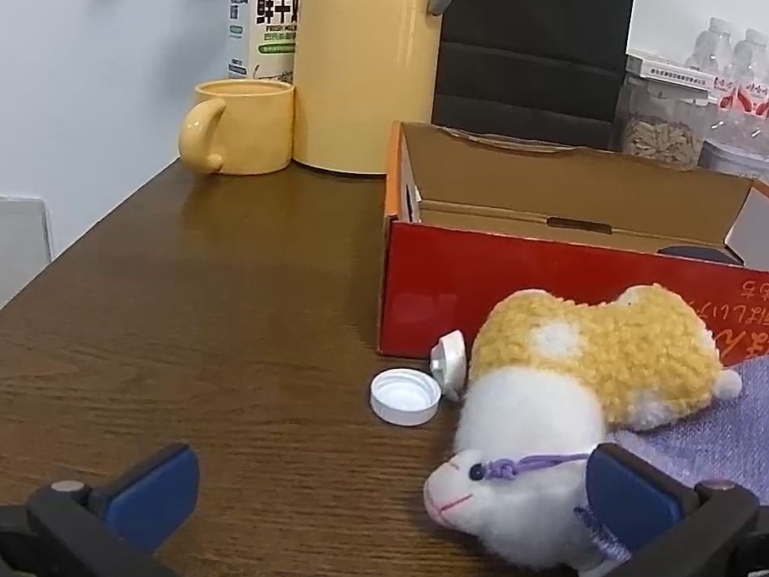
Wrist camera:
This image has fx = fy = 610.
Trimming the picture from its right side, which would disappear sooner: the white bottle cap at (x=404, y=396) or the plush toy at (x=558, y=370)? the plush toy
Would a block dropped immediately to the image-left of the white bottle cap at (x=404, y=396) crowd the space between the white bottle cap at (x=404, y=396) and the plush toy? no
